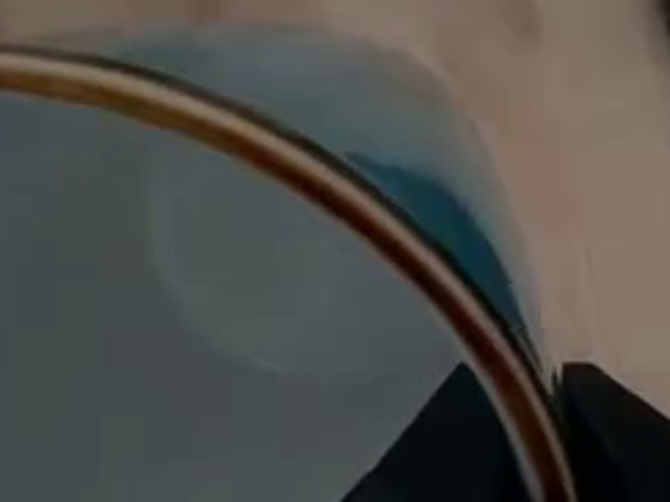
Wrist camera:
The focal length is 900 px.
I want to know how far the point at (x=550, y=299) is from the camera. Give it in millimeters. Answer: ~375 millimetres
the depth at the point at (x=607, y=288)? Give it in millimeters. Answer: ~372 millimetres
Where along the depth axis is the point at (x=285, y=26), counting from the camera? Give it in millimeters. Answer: ~410 millimetres
